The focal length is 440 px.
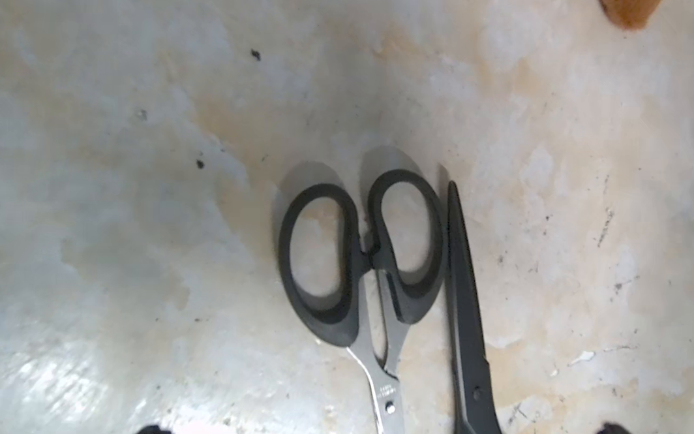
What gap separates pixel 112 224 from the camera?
0.133 m

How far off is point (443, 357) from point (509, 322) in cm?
3.1

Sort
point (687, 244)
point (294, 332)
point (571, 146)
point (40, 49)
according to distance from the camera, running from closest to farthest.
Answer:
point (40, 49) → point (294, 332) → point (571, 146) → point (687, 244)

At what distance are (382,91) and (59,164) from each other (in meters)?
0.096

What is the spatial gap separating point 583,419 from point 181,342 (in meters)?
0.169

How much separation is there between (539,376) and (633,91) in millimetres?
122

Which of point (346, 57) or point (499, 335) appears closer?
point (346, 57)

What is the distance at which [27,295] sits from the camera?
130mm

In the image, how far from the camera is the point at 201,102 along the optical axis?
0.135 metres

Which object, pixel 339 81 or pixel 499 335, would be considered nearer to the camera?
pixel 339 81

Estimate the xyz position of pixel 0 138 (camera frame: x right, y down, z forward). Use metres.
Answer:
(-0.090, -0.020, 0.125)

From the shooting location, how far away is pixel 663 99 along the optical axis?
0.181 m

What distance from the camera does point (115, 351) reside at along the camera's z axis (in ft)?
0.450

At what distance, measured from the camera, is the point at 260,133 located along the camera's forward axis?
0.461 ft

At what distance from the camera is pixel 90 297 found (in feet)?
0.440

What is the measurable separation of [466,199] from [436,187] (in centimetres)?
1.3

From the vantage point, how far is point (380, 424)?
160mm

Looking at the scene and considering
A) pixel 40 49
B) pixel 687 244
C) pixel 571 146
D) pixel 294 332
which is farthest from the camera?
pixel 687 244

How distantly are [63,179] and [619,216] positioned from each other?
8.04 inches

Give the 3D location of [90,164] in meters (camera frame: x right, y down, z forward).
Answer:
(-0.070, -0.014, 0.130)

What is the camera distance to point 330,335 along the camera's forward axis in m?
0.148

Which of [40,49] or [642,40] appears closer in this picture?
[40,49]

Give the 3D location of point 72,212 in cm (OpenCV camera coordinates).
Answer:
(-7.5, -0.2, 13.0)
